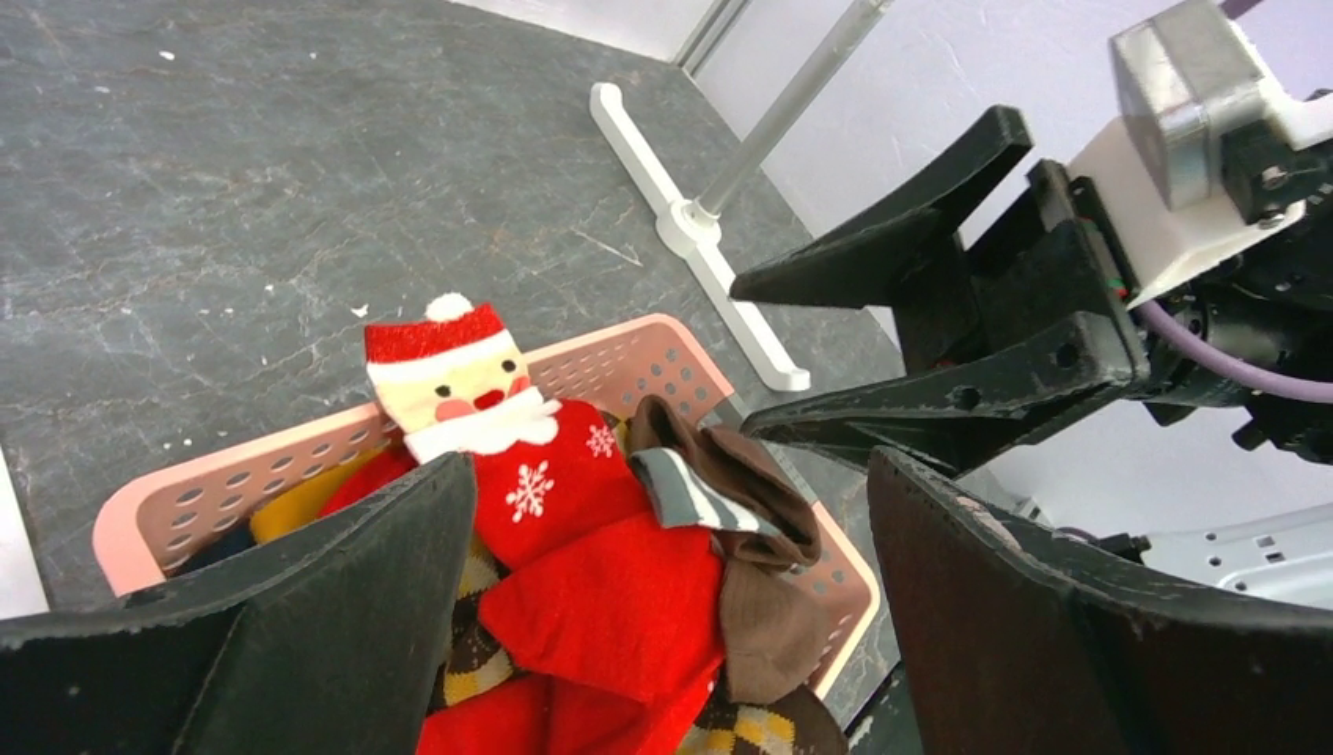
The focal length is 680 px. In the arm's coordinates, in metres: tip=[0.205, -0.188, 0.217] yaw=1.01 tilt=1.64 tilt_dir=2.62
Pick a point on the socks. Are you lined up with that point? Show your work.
Socks: at (788, 590)
Where the gripper would land if lowered straight down: (381, 725)
Error right in the image: about 0.147 m
Error up in the image: about 0.061 m
Image right, in the arm's axes = (cos(yaw), sin(yaw)) = (cos(1.01), sin(1.01)) = (0.532, 0.847)
Image up, in the arm's axes = (-sin(yaw), cos(yaw)) = (-0.847, 0.532)
Move = error right * image right + error up * image up = 0.147 * (0.532, 0.847) + 0.061 * (-0.847, 0.532) = (0.027, 0.157) m
New position = tip + move = (0.205, -0.188) + (0.027, 0.157) = (0.232, -0.031) m
Length of the move = sqrt(0.027^2 + 0.157^2) = 0.159 m
Lined up (within 0.02 m)? 0.159 >= 0.02, so no
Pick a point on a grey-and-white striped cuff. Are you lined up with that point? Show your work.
Grey-and-white striped cuff: at (708, 493)
Where the gripper would land if lowered straight down: (381, 725)
Error right in the image: about 0.088 m
Error up in the image: about 0.084 m
Image right, in the arm's axes = (cos(yaw), sin(yaw)) = (cos(1.01), sin(1.01)) = (0.532, 0.847)
Image up, in the arm's axes = (-sin(yaw), cos(yaw)) = (-0.847, 0.532)
Move = error right * image right + error up * image up = 0.088 * (0.532, 0.847) + 0.084 * (-0.847, 0.532) = (-0.024, 0.119) m
New position = tip + move = (0.205, -0.188) + (-0.024, 0.119) = (0.181, -0.069) m
Length of the move = sqrt((-0.024)^2 + 0.119^2) = 0.121 m
Lined up (within 0.02 m)? 0.121 >= 0.02, so no
